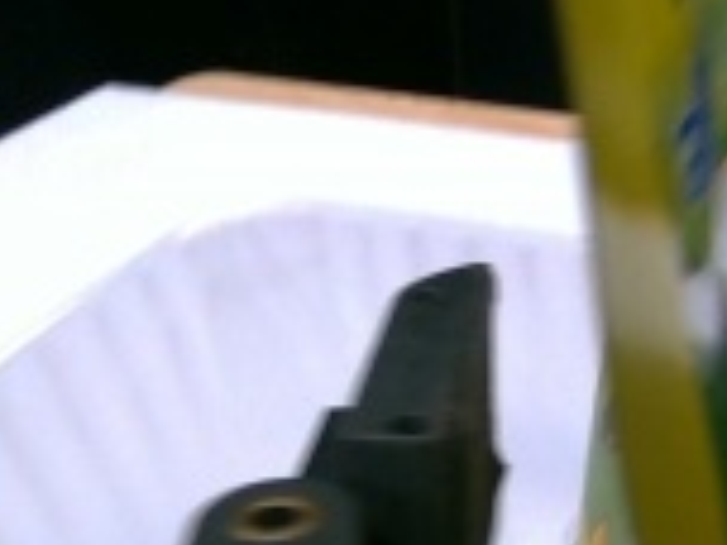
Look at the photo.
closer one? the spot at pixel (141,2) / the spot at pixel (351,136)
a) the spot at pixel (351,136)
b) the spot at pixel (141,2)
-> a
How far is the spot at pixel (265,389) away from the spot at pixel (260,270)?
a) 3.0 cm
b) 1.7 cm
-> a
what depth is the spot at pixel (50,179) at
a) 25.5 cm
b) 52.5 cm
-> b
